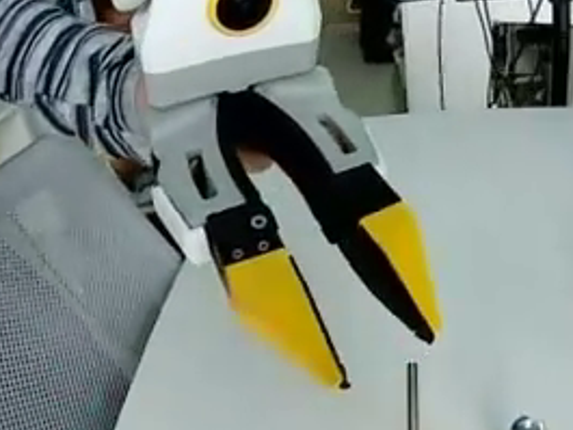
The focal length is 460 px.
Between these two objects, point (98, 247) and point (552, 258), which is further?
point (98, 247)

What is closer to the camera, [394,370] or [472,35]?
[394,370]

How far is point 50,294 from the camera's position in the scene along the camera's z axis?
0.291 metres

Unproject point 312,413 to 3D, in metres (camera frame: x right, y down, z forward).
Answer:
(0.011, 0.109, 0.237)

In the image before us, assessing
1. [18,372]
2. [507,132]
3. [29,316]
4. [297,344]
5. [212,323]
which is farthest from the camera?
[507,132]

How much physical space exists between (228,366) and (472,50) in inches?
78.81

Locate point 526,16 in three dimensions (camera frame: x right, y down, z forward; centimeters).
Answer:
(97.0, -88.7, 163.2)

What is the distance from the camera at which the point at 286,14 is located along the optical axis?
0.169m

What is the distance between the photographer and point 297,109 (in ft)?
0.625

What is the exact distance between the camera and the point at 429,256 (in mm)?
328

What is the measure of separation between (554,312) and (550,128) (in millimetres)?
310

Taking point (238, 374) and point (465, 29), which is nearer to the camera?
point (238, 374)

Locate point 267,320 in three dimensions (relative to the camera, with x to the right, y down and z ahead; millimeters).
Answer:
(-6, 31, 133)

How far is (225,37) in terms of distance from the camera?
167 mm

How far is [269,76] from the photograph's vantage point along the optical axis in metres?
0.192

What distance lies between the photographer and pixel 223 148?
0.576 feet

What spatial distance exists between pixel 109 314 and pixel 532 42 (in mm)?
2698

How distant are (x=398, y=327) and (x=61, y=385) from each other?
230mm

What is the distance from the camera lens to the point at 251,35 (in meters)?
0.171

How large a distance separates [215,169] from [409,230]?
7.4 cm

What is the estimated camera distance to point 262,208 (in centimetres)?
15.8

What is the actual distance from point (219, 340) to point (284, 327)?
18.6cm

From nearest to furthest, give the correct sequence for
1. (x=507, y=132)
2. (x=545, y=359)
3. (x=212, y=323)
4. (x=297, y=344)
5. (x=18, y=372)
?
(x=297, y=344), (x=545, y=359), (x=18, y=372), (x=212, y=323), (x=507, y=132)
